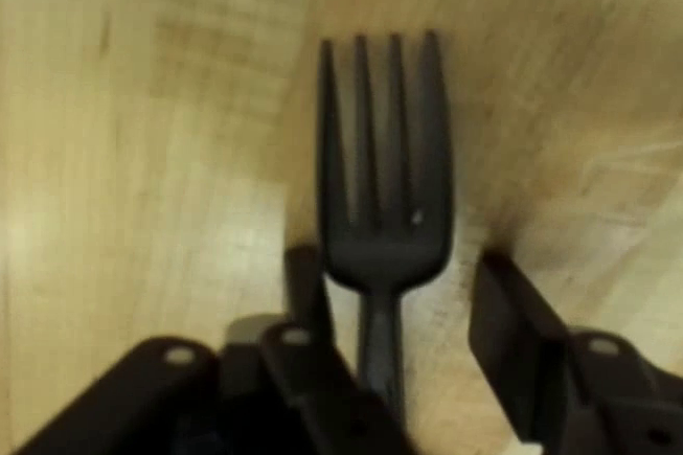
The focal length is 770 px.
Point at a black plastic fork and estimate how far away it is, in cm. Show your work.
Location: (388, 248)
Edge pixels: (319, 228), (452, 228)
Apparent size = 452 - 319 = 133 px
Real size ≈ 2.5 cm
Distance = focal length · real size / apparent size = 770 · 2.5 / 133 = 14.5 cm
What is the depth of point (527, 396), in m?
0.14
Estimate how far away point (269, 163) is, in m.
0.15
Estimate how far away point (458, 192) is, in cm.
15.3
